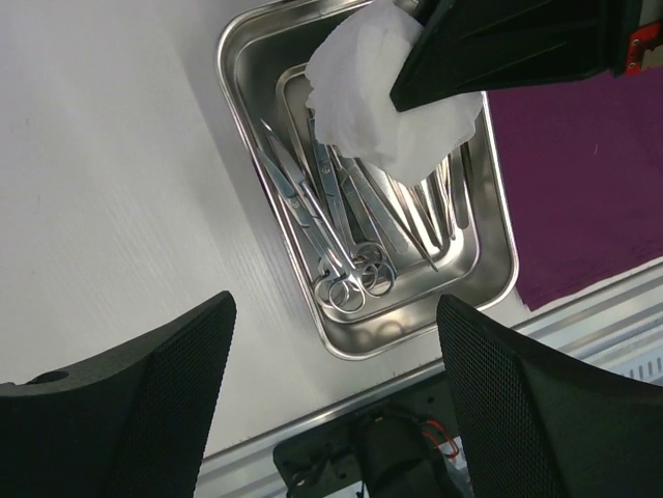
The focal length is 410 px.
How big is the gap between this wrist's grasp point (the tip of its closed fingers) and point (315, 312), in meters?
0.13

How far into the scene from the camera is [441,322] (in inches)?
5.66

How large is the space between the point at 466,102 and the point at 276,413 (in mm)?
289

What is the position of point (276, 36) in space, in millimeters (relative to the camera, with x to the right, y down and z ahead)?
(-41, -142, 265)

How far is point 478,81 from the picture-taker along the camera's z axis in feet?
0.53

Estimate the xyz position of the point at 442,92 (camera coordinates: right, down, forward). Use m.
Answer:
(0.044, -0.067, 0.169)

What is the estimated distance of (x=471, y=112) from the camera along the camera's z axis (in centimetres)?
17.5

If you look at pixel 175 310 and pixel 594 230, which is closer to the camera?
pixel 175 310

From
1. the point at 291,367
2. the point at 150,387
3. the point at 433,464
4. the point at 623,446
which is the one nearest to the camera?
the point at 623,446

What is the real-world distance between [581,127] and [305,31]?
233 mm

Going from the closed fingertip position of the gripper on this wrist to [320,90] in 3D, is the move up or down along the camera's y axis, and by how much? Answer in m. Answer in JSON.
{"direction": "up", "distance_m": 0.091}

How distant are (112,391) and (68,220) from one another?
251 mm

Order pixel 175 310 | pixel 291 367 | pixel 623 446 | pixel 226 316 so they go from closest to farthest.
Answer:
pixel 623 446 → pixel 226 316 → pixel 175 310 → pixel 291 367

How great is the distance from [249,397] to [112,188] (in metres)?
0.19

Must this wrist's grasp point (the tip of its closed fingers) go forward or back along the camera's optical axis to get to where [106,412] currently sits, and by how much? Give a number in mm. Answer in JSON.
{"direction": "back", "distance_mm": 81}

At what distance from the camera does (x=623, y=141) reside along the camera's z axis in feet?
1.11

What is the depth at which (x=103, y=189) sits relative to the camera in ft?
0.89

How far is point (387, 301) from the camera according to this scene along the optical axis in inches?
13.22

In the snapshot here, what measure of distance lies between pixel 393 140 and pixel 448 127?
2.6 cm

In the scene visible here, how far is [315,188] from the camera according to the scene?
0.977 ft

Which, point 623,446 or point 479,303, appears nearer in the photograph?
point 623,446

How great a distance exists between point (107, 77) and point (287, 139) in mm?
119

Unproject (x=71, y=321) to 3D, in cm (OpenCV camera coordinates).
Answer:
(-19.4, 5.0, 29.1)

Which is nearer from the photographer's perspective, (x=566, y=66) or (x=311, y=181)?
(x=566, y=66)

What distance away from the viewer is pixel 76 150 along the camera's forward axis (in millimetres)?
261

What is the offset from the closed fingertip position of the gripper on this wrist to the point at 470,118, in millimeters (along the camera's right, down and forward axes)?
(59, -79, 28)

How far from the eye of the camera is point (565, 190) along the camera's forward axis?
0.34 m
